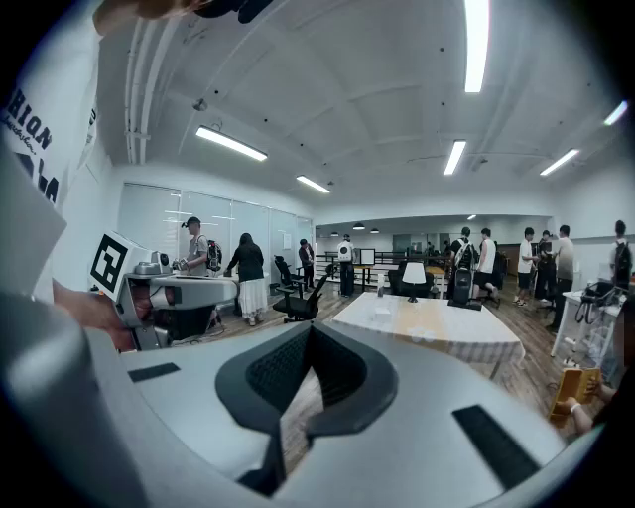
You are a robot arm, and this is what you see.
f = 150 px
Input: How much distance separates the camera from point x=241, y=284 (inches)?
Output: 87.0 in.
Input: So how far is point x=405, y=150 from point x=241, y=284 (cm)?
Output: 456.9 cm.
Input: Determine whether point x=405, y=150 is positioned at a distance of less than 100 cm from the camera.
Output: No.
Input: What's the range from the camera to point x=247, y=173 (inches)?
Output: 128.9 in.
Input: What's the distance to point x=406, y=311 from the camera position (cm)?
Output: 104.3 cm.
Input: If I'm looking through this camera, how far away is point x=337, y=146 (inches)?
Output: 124.3 in.
